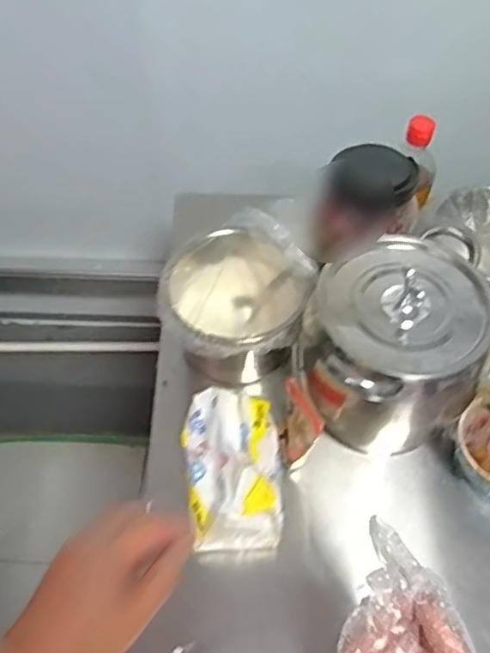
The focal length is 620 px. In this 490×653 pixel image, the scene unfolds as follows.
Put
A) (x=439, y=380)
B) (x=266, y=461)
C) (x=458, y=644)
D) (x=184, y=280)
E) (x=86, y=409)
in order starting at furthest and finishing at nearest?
1. (x=86, y=409)
2. (x=184, y=280)
3. (x=266, y=461)
4. (x=439, y=380)
5. (x=458, y=644)

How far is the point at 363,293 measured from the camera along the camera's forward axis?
1.986 ft

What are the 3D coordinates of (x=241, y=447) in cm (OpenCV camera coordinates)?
(-0.3, 11.8, 59.7)

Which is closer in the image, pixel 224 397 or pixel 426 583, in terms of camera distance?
pixel 426 583

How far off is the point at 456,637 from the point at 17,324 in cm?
123.7

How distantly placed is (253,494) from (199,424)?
0.099 metres

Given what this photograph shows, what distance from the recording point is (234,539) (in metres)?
0.591

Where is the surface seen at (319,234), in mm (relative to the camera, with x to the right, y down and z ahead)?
(88, -107, 730)

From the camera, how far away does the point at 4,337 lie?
1418 millimetres

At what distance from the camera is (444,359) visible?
0.557 meters

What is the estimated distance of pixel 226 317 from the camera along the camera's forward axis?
758 mm

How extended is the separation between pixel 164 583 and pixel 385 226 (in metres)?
0.454

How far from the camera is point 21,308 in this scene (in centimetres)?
139.8

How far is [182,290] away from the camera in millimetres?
714

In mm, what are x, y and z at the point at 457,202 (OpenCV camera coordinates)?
(262, -152, 766)

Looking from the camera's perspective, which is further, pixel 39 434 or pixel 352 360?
pixel 39 434

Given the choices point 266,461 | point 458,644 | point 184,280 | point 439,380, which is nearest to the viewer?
point 458,644

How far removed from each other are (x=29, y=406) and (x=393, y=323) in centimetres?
99.6

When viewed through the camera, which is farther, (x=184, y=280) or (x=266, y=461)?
(x=184, y=280)

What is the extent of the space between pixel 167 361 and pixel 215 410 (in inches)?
5.01

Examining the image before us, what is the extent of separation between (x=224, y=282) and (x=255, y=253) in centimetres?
5.0

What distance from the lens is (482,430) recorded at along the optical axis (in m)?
0.613

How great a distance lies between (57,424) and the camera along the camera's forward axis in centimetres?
141.1
